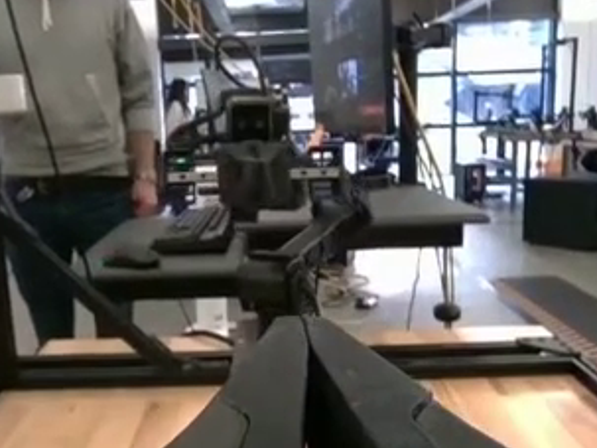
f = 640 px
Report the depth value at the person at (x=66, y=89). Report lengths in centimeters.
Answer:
174.8 centimeters
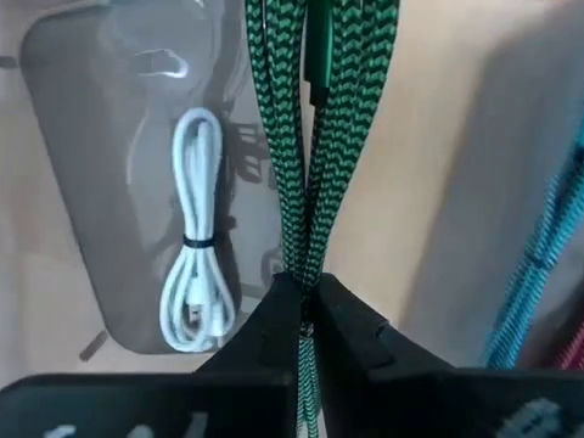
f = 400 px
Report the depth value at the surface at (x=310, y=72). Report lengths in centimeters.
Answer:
8.2 centimeters
